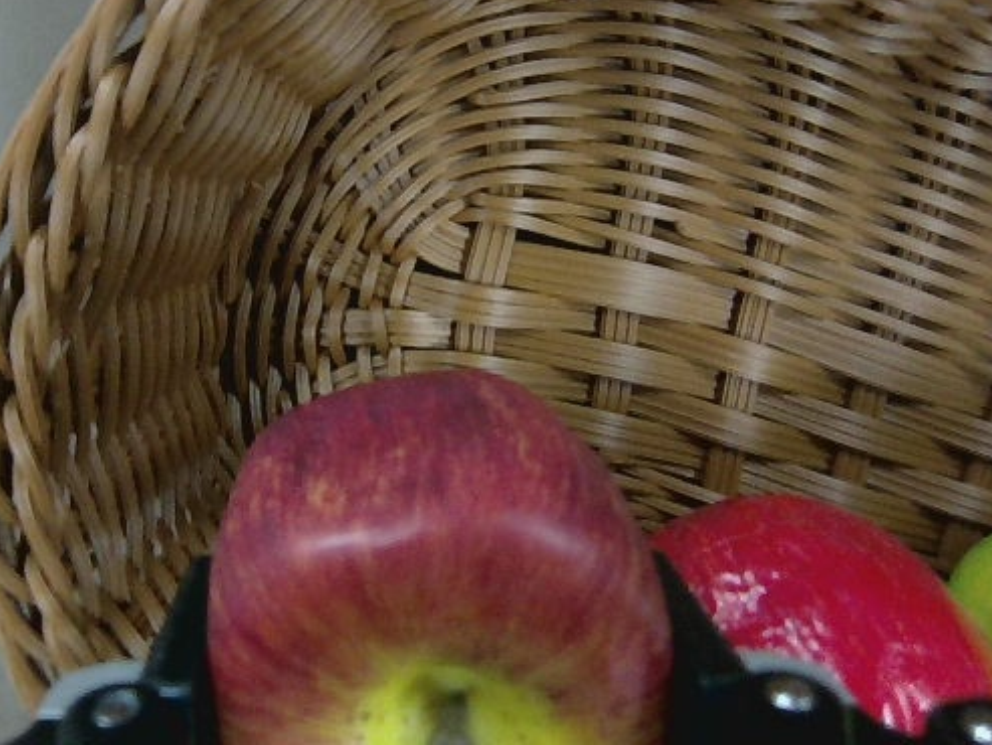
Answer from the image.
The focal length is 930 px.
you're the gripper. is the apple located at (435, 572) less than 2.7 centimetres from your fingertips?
No
